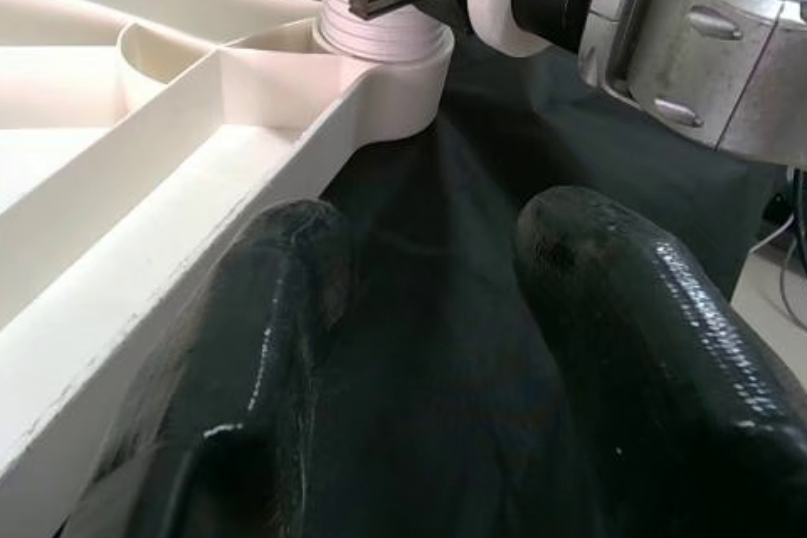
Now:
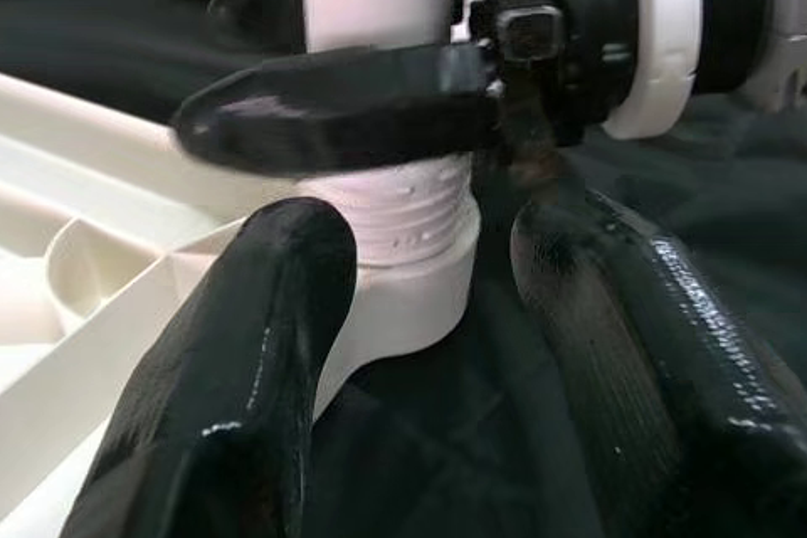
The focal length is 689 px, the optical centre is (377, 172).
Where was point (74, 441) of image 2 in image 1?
[144, 192]
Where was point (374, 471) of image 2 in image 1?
[370, 233]
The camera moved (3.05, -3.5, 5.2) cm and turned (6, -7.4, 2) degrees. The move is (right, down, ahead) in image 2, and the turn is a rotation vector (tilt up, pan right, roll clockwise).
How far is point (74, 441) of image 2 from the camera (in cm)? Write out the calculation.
In image 1: (144, 192)
Lens distortion: small
With the camera's turn undone = (144, 192) rotated by (-6, 7.4, -2) degrees = (240, 269)
Disparity in y = 269 - 441 = -172 px
Pixels from centre = 269 - 172 = 97 px
Depth = (focal length * move down - pixels from centre * move ahead) / disparity = (689 * (-3.5) - 97 * 5.2) / (-172) = (-2411.5 - 504.4) / (-172) = -2915.9 / (-172) = 17.0 cm
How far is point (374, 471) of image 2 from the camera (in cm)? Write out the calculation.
In image 1: (370, 233)
Lens distortion: small
With the camera's turn undone = (370, 233) rotated by (-6, 7.4, -2) degrees = (463, 306)
Disparity in y = 306 - 471 = -165 px
Pixels from centre = 306 - 172 = 134 px
Depth = (focal length * move down - pixels from centre * move ahead) / disparity = (689 * (-3.5) - 134 * 5.2) / (-165) = (-2411.5 - 696.8) / (-165) = -3108.3 / (-165) = 18.8 cm
